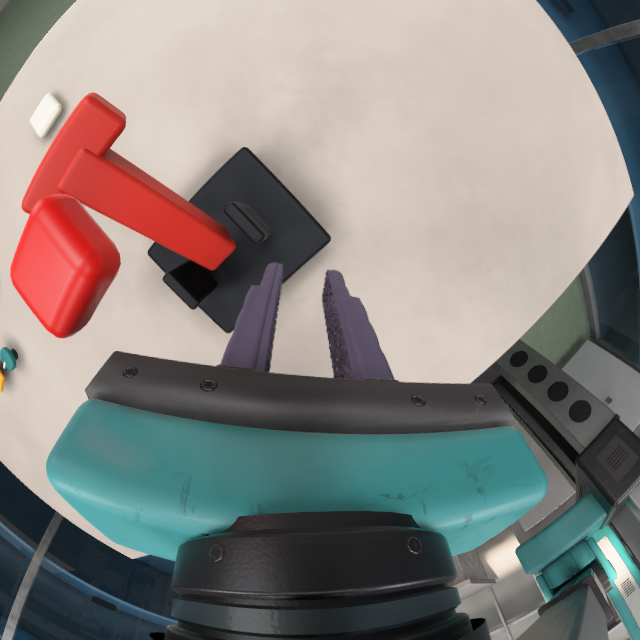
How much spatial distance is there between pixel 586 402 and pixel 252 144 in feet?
2.83

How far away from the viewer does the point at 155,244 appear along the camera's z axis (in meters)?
0.23

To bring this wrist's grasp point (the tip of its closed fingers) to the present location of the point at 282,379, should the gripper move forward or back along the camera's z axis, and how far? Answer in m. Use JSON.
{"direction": "back", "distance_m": 0.129}

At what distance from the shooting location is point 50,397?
13.10 inches

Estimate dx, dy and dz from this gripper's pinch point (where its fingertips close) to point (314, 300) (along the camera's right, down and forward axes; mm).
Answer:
(6, 7, 105)

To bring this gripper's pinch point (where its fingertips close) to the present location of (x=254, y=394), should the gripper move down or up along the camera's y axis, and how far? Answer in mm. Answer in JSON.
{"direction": "down", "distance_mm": 47}

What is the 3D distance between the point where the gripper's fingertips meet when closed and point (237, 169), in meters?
0.12

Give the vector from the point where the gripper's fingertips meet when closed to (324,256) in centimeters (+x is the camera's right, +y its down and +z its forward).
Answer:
(1.7, -3.9, 8.8)

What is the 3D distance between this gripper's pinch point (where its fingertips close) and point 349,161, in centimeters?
14.9

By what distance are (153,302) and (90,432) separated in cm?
29.0

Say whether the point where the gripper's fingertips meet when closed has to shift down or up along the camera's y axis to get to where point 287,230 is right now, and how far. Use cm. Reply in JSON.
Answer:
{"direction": "up", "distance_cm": 5.1}

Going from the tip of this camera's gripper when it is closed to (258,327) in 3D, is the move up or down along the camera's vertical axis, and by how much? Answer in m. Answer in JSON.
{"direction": "down", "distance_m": 0.031}

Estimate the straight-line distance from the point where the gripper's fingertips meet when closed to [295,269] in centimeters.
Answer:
5.5

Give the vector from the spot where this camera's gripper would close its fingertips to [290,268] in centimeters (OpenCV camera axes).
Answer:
(-1.4, -1.9, 5.0)

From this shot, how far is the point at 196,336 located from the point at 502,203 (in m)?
0.41

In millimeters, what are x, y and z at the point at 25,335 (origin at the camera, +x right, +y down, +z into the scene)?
(-481, 25, 288)

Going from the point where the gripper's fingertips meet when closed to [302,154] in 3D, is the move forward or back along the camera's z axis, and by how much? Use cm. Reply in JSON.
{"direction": "forward", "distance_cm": 4.7}

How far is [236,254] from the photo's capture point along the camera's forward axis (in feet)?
0.81

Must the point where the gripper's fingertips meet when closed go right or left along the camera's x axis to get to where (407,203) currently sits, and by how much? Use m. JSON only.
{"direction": "right", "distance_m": 0.106}

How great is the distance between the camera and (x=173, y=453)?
0.05m
